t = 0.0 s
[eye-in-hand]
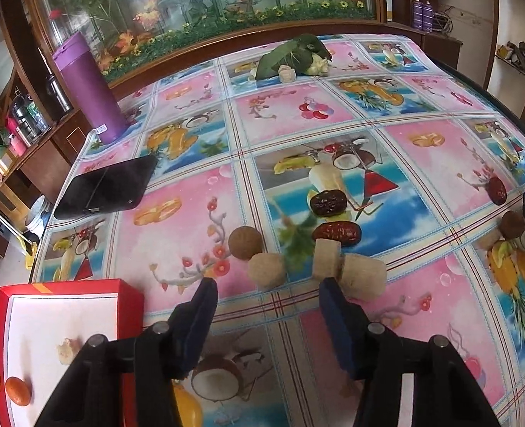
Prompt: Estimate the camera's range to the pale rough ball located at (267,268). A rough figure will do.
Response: Around 5 in

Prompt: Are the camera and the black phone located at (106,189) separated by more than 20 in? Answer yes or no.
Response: No

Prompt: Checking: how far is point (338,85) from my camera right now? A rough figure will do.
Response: Around 12 in

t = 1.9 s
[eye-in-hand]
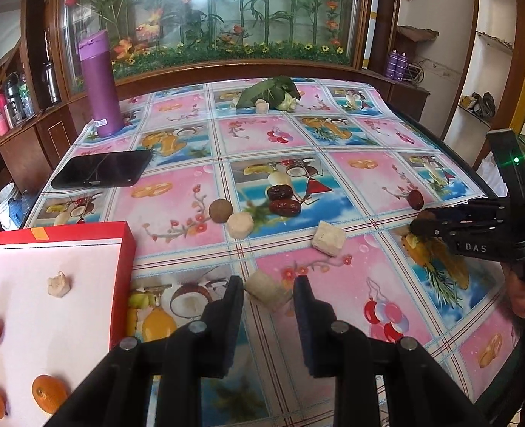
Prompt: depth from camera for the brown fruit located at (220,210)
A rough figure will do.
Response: Around 8 in

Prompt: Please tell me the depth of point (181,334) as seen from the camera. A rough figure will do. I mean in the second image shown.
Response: Around 3 in

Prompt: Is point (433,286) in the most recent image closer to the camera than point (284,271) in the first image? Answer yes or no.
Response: No

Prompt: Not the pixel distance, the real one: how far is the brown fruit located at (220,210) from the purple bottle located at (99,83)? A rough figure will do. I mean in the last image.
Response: Around 15 in

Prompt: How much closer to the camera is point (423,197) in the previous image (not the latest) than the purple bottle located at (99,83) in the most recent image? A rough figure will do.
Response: 6 in

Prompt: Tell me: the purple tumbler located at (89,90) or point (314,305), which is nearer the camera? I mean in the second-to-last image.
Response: Point (314,305)

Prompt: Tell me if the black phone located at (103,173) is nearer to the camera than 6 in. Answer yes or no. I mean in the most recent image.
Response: No

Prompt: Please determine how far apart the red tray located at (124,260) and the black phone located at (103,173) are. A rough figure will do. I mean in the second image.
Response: Around 7 in

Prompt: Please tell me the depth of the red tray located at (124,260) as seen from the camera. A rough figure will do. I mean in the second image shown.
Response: Around 6 in

